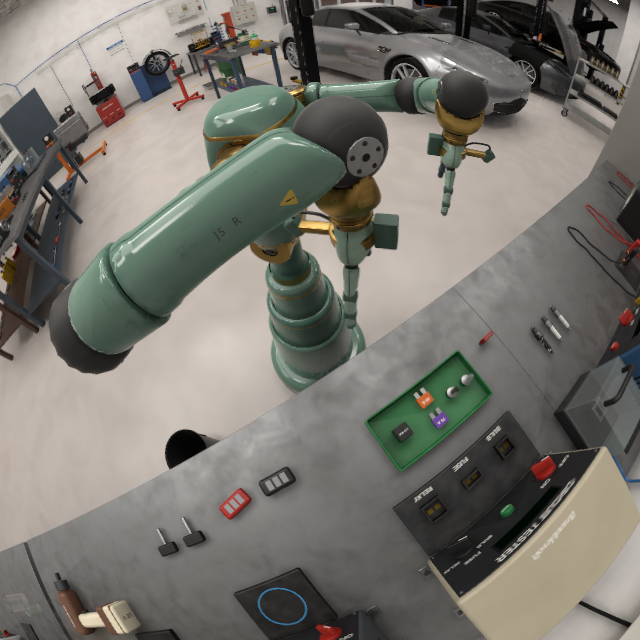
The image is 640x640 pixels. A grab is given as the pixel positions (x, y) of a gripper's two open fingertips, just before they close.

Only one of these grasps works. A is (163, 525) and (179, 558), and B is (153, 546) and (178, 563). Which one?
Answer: A

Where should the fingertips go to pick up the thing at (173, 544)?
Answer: [[167, 560], [169, 534]]

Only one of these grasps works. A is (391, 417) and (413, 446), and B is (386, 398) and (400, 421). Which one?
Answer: A

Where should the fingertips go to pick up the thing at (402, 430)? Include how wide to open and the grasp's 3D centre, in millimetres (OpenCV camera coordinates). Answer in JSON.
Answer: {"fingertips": [[389, 440], [411, 425]], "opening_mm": 50, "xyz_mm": [150, 210, 499]}

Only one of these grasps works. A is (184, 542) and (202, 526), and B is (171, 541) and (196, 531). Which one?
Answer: A

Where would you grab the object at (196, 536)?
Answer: [[180, 543], [206, 525]]

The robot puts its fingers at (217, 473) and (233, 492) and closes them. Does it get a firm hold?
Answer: No

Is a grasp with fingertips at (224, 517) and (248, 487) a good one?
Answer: Yes

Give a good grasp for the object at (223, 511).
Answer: [[226, 492], [246, 514]]

